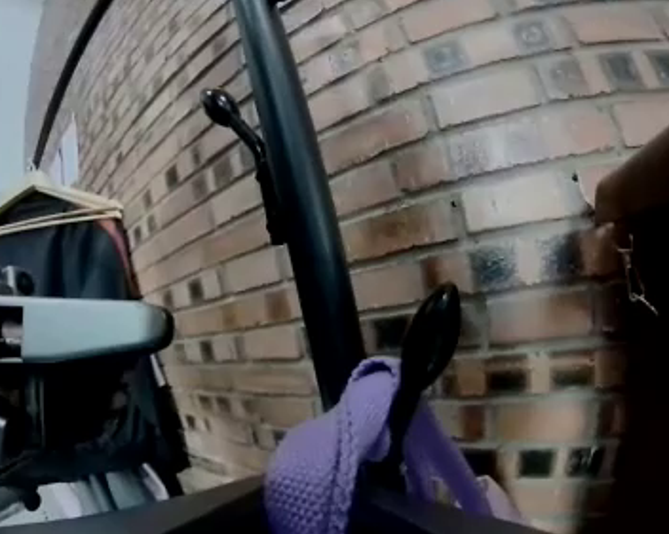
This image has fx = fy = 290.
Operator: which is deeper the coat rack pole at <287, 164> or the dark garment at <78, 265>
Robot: the dark garment
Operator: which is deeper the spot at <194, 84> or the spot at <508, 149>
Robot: the spot at <194, 84>
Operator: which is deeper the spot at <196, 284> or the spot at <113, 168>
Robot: the spot at <113, 168>
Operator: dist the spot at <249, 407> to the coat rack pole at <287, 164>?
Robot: 48.9 cm
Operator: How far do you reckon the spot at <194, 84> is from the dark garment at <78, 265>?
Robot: 49.1 cm
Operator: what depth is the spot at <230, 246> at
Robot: 47.3 cm
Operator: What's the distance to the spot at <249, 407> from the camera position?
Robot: 48.2 cm
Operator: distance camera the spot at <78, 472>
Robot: 41.5 cm
